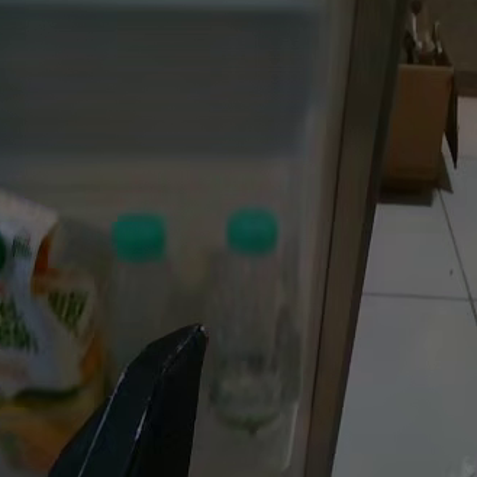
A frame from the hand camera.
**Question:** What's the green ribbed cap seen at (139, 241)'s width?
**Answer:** The physical width of the green ribbed cap seen at (139, 241) comes out to 2.8 centimeters.

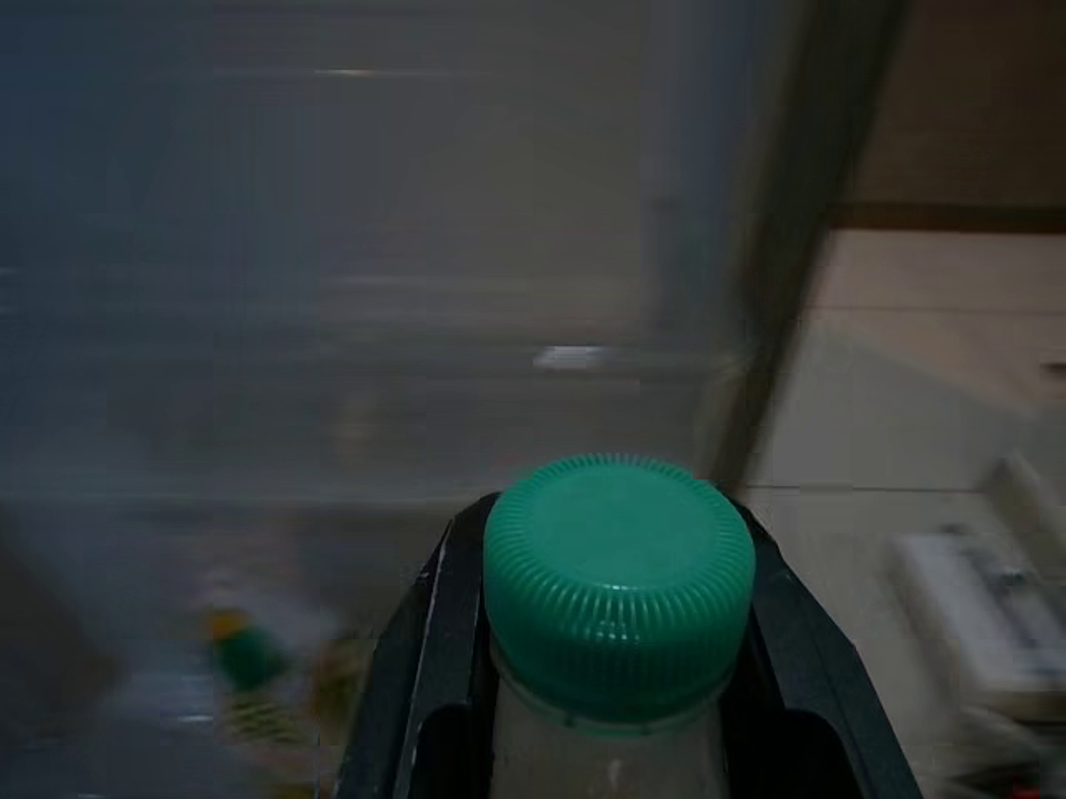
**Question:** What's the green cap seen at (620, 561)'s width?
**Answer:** The physical width of the green cap seen at (620, 561) comes out to 2.6 centimeters.

